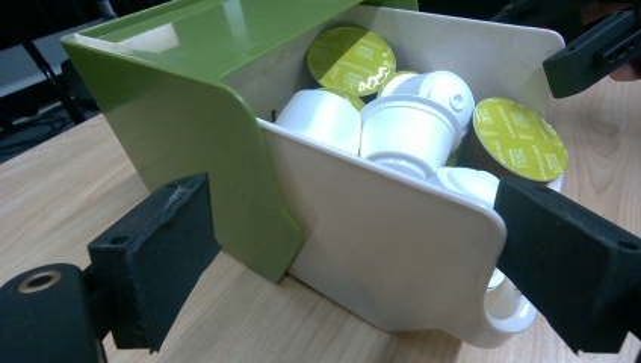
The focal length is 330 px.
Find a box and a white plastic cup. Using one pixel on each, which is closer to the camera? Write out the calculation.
Box: at (192, 67), depth ≈ 12.3 cm
White plastic cup: at (319, 115), depth ≈ 15.7 cm
Compare the depths: 12.3 < 15.7
Answer: box
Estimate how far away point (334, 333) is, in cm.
17.2
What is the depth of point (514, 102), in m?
0.179
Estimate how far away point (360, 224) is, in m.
0.103
